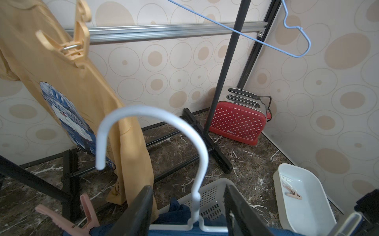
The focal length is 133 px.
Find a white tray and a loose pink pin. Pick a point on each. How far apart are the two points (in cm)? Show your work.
White tray: pixel (307, 215), depth ≈ 49.9 cm
Loose pink pin: pixel (293, 194), depth ≈ 53.8 cm
Difference across the image ≈ 5.6 cm
Depth difference = 53.8 - 49.9 = 3.9 cm
Distance = sqrt(difference across the image^2 + depth difference^2) = sqrt(5.6^2 + 3.9^2) = 6.8 cm
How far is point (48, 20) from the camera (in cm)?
12.5
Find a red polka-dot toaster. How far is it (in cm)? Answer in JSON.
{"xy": [235, 123], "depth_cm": 62.1}
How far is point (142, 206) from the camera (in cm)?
7.5
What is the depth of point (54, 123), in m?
0.500
